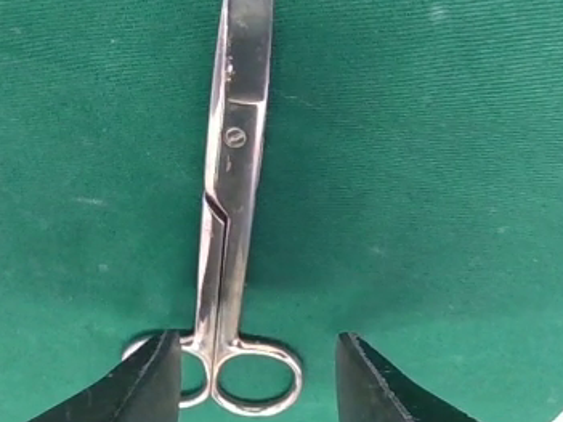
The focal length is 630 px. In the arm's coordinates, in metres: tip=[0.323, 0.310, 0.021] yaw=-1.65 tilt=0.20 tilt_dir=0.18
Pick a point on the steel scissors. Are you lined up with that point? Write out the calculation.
Steel scissors: pixel (215, 342)
Spot straight below the gripper: (259, 316)
Gap right in the picture ≈ -0.011 m
Gap up in the picture ≈ -0.009 m
Picture right, in the arm's axes = (cos(yaw), sin(yaw)) = (cos(-1.65), sin(-1.65)) = (-0.079, -0.997)
Picture up, in the arm's axes = (-sin(yaw), cos(yaw)) = (0.997, -0.079)
Move = gap right · picture right + gap up · picture up = -0.011 · (-0.079, -0.997) + (-0.009) · (0.997, -0.079) = (-0.008, 0.012) m
New position = tip + move = (0.323, 0.310) + (-0.008, 0.012) = (0.315, 0.322) m
Length of the move = √((-0.008)² + 0.012²) = 0.014 m
Lined up (within 0.02 m)? 0.014 < 0.02, so yes
